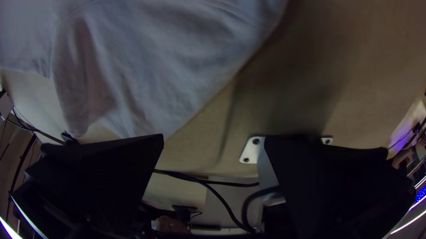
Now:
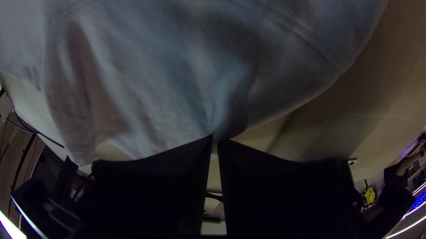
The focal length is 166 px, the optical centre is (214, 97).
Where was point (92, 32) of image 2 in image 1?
[93, 24]
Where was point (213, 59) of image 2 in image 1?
[169, 35]
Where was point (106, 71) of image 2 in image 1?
[102, 52]
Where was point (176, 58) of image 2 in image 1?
[147, 37]
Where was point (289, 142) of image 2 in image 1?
[248, 109]
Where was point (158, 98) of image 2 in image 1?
[137, 70]
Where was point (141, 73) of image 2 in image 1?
[125, 51]
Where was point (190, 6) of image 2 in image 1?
[152, 2]
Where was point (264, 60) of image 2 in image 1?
[202, 32]
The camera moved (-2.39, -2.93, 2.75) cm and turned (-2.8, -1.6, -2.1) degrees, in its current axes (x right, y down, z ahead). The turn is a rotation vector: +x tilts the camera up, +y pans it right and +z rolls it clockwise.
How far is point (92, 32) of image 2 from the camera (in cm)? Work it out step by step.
Same point in image 1: (93, 24)
Lens distortion: too large to triangulate
Estimated depth ≈ 6.2 cm
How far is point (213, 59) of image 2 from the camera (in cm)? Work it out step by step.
Same point in image 1: (169, 35)
Lens distortion: too large to triangulate
Estimated depth ≈ 6.8 cm
